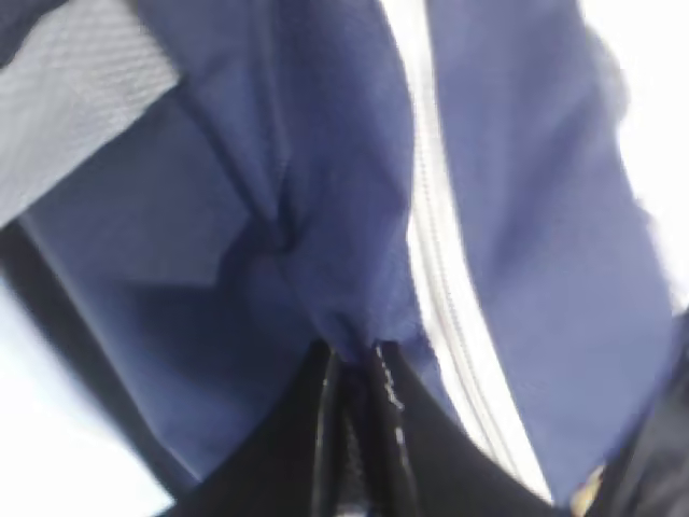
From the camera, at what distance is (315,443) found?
79mm

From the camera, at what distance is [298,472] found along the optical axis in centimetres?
7.0

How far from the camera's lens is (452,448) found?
3.00 inches

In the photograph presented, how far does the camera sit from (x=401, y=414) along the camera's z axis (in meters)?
0.086

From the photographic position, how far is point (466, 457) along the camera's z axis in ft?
0.243
